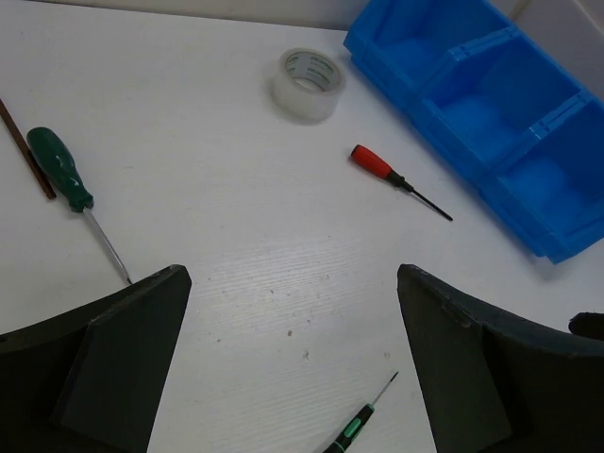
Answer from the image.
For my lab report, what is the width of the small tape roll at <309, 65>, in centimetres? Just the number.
8.6
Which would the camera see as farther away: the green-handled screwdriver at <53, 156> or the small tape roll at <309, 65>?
small tape roll
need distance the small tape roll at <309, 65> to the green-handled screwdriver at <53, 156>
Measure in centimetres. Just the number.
35.3
